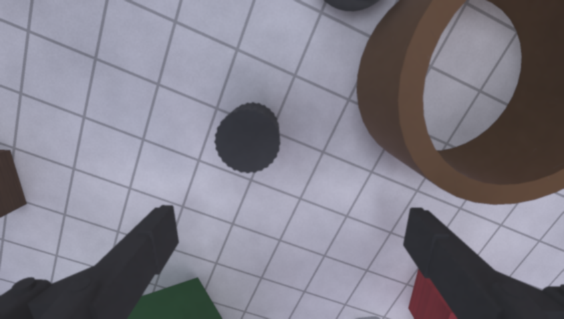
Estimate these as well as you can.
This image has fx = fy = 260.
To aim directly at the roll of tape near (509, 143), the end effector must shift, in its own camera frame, up.
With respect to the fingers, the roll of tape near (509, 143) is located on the right.
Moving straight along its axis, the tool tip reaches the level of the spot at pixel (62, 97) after 3.5cm.
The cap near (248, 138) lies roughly 4.2cm from the fingertips.
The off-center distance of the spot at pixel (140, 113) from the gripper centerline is 7.8cm to the left.
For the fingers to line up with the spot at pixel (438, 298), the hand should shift 8.6cm to the right.
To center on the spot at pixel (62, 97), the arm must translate left.
